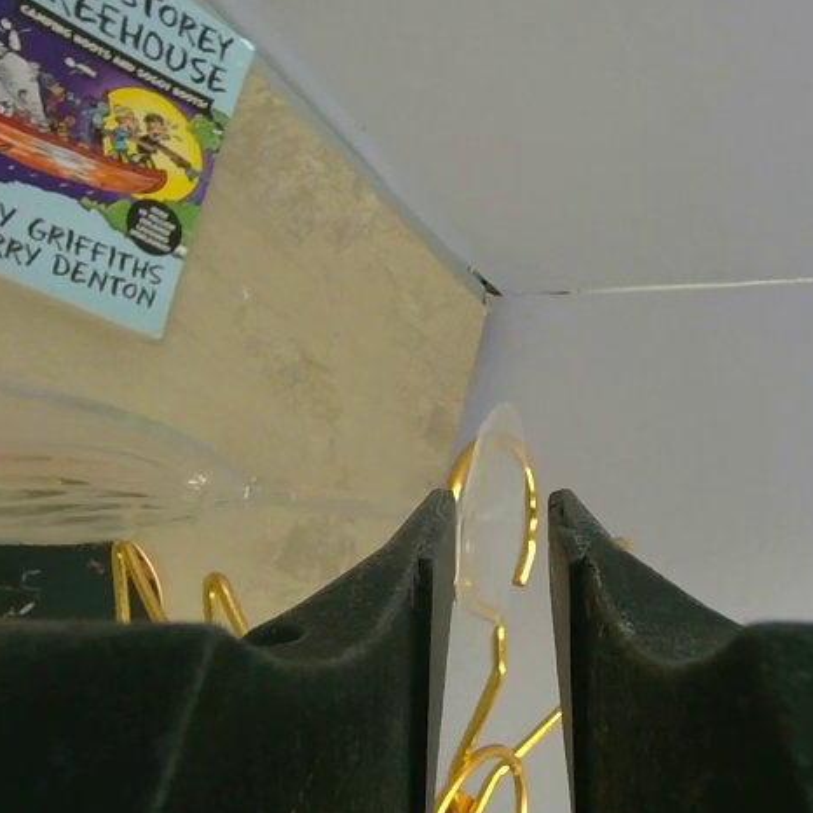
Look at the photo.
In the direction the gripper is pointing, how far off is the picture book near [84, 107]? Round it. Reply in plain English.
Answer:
Measured along the approach axis, the fingertips are short of the picture book near [84, 107] by 11 inches.
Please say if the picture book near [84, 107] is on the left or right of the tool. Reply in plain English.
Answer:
In this image, the picture book near [84, 107] sits on the gripper's left.
